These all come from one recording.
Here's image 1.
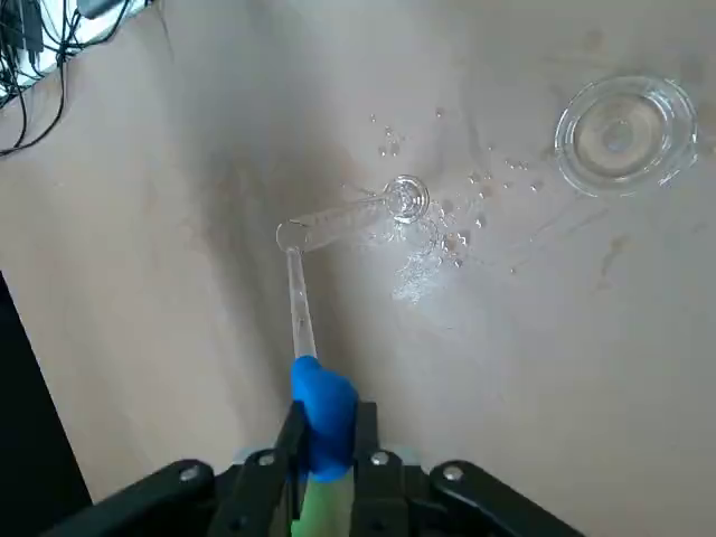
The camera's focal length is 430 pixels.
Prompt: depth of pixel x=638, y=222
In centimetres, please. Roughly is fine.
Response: 43 centimetres

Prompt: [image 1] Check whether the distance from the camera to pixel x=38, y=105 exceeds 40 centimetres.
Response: yes

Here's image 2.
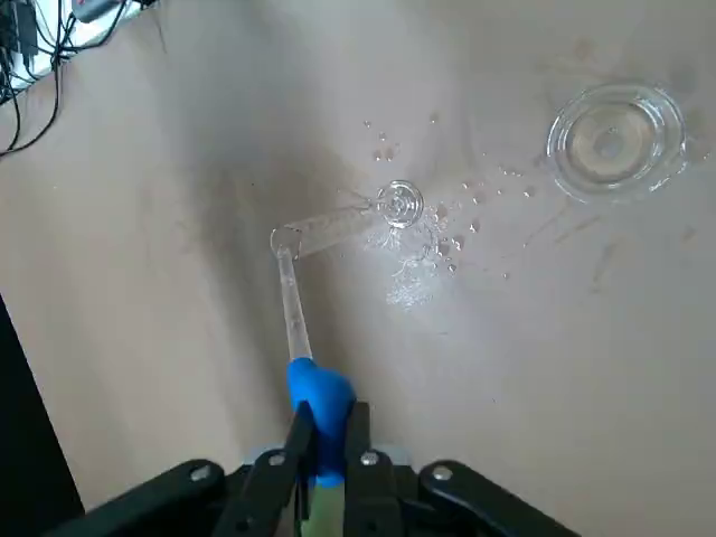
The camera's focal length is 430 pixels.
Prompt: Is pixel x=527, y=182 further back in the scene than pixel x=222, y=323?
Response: no

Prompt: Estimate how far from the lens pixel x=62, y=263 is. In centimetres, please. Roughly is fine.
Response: 97 centimetres

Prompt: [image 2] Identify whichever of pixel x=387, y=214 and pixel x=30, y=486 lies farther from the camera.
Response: pixel x=30, y=486

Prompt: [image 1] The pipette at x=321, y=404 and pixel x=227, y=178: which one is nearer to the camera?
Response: the pipette at x=321, y=404

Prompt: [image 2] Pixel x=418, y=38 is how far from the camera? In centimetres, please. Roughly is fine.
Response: 49 centimetres

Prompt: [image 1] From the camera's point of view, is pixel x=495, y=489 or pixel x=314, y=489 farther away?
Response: pixel x=314, y=489

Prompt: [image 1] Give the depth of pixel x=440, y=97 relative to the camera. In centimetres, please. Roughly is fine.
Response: 49 centimetres

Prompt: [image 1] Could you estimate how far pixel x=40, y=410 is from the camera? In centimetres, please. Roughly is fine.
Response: 123 centimetres

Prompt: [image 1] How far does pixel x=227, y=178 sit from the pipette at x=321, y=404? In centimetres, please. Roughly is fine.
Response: 61 centimetres

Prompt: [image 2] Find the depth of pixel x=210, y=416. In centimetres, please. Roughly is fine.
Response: 86 centimetres

